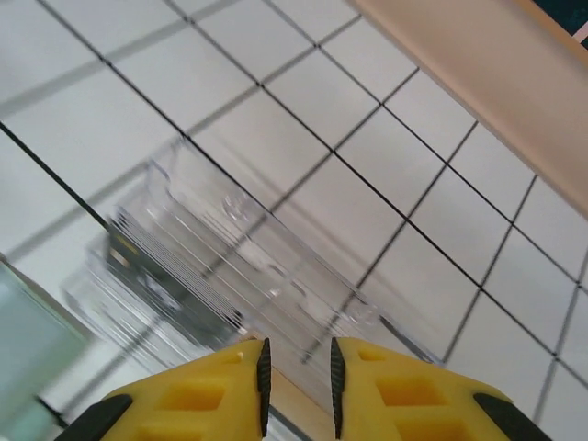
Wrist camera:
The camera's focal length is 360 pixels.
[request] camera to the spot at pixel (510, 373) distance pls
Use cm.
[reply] Around 33 cm.
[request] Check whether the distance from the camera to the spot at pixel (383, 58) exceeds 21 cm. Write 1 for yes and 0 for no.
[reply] 1
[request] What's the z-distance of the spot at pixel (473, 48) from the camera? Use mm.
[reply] 431 mm.
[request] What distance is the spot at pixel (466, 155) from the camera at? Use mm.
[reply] Close to 421 mm.
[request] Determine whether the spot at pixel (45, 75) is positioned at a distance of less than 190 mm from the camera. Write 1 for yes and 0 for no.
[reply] 0
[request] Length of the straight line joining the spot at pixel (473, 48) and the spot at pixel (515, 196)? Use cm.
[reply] Around 18 cm, point to point.
